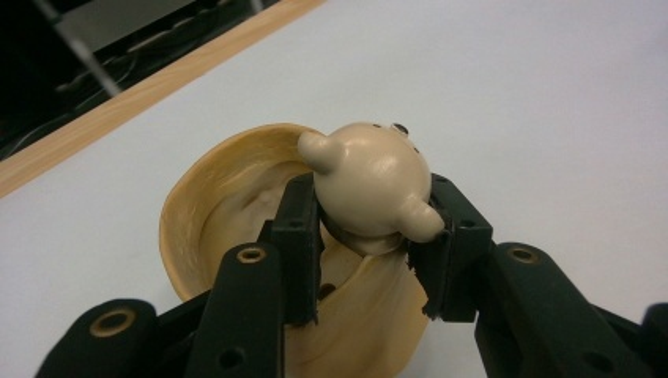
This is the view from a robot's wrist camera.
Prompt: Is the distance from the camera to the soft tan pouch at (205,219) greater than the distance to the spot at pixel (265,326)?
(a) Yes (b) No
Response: (a) Yes

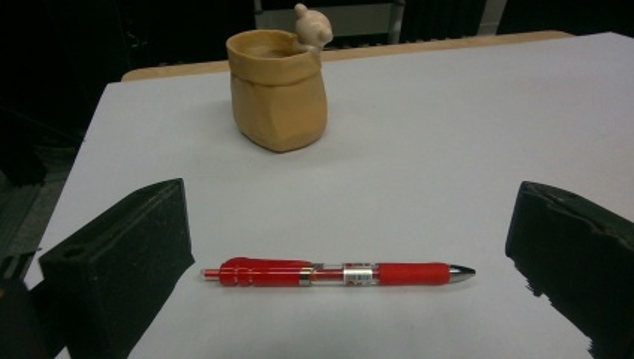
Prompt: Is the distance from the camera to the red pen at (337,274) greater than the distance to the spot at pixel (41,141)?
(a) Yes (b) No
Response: (b) No

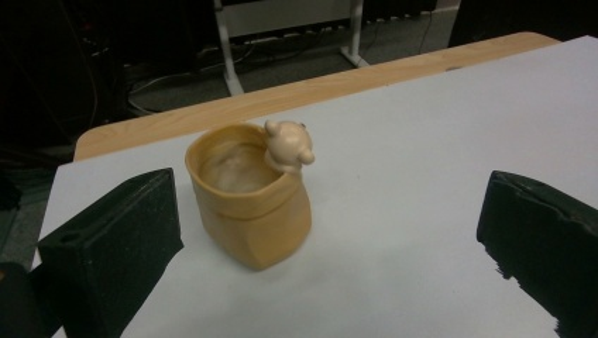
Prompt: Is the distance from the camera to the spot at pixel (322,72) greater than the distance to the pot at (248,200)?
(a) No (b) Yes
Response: (b) Yes

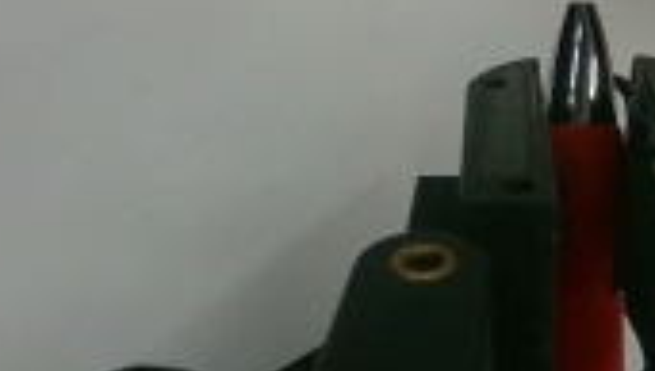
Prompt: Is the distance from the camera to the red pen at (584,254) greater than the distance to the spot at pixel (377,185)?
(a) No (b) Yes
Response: (a) No

